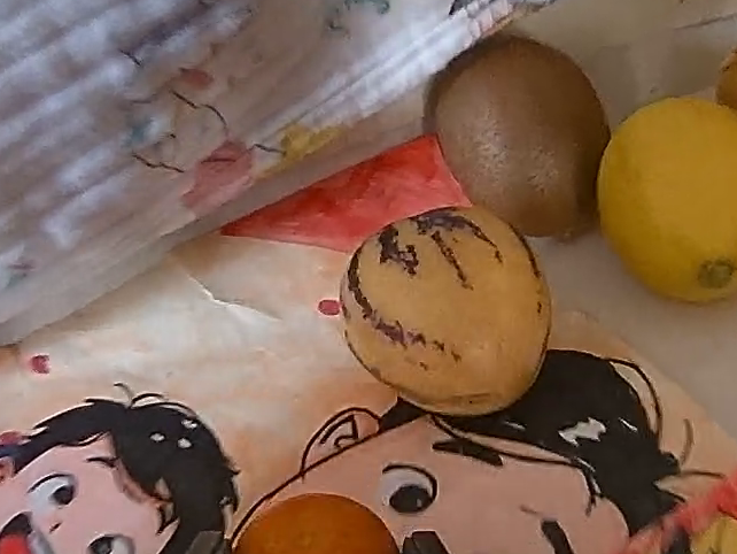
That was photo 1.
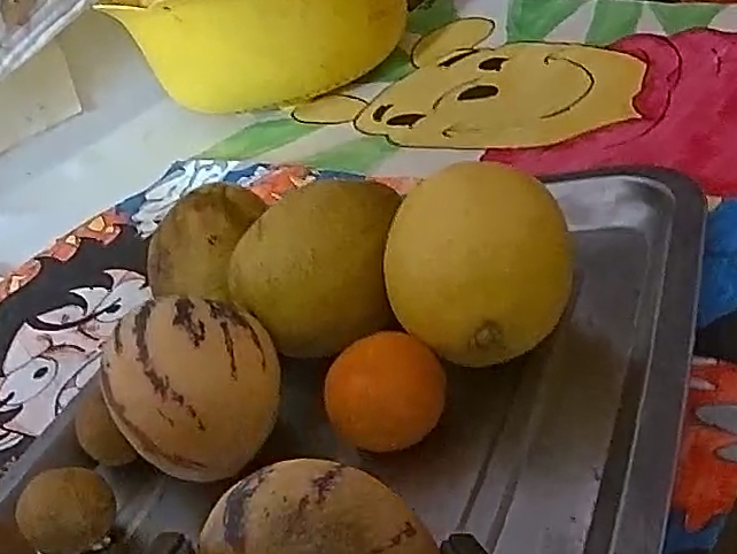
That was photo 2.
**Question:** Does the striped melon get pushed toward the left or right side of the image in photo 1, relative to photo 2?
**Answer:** Right

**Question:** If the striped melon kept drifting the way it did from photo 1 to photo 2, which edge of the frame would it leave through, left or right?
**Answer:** Left

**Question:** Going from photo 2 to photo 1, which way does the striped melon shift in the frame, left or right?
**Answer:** Right

